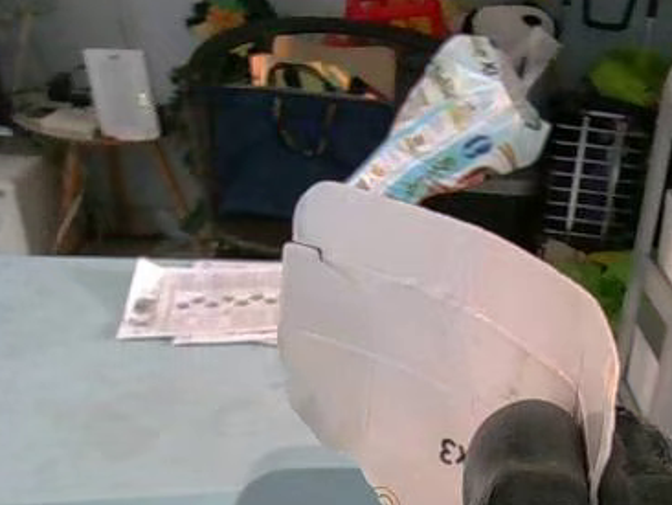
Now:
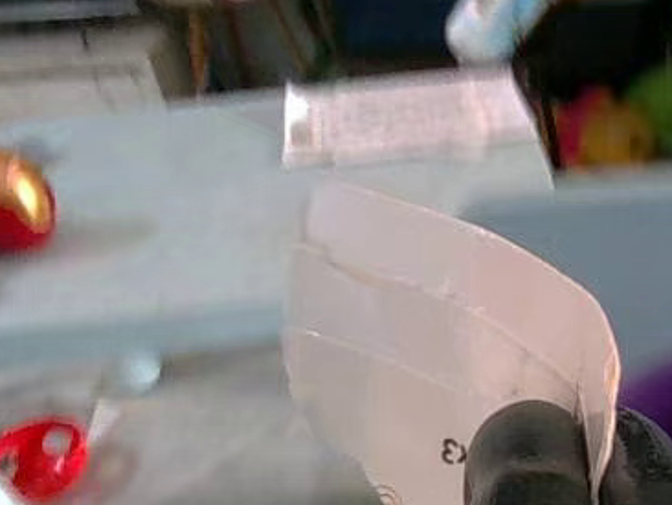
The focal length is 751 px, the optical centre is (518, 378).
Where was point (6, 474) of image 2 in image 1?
out of view
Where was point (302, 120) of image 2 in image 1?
[149, 289]
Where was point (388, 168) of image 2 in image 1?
[229, 354]
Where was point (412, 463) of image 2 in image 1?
moved
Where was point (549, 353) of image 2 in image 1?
moved
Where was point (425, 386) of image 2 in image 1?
moved
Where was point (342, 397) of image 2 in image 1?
moved
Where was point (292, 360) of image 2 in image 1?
moved
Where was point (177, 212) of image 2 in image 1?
out of view
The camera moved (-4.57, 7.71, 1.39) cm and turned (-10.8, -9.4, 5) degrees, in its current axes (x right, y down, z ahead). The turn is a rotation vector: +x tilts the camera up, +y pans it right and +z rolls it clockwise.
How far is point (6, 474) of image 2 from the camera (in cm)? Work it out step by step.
Match in image 1: out of view, so can't triangulate
Estimated depth ≈ 112.9 cm
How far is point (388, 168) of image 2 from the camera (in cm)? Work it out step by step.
Match in image 1: (229, 354)
Lens distortion: small
Corrected for the turn = (229, 354) rotated by (10.8, 9.4, -5) degrees = (352, 234)
Shift in y = 234 − 168 = 66 px
Pixels from centre = 234 − 378 = -144 px
Depth = (focal length × move down − pixels from centre × move ahead) / shift = (751 × 7.71 − (-144) × 1.39) / 66 = (5790.21 − (-200.16)) / 66 = 5990.37 / 66 = 90.8 cm
